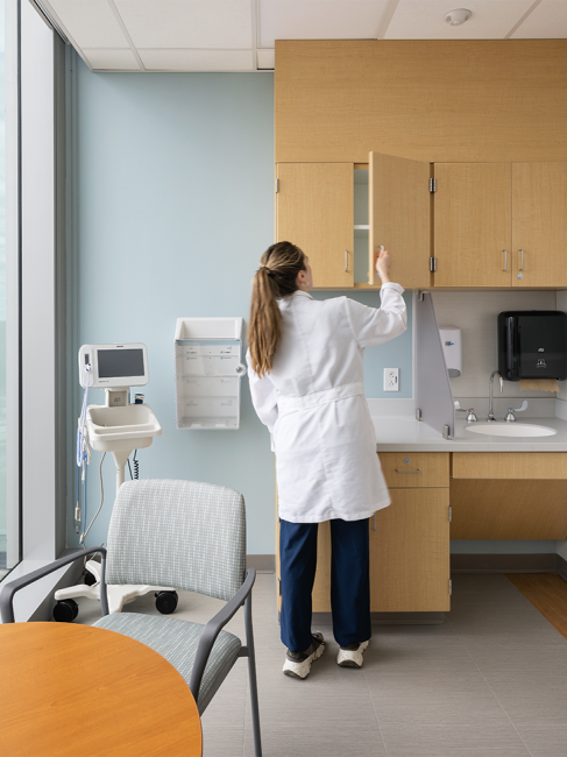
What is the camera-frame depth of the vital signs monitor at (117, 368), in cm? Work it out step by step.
Edges: (78, 366), (147, 363)
Physical span across the line of sight: about 34.3 cm
Span in the image = sqrt((147 - 78)^2 + (366 - 363)^2) = 69 px
Focal length: about 580 px
Distance = focal length * physical span / span in the image = 580 * 34.3 / 69 = 288.3 cm
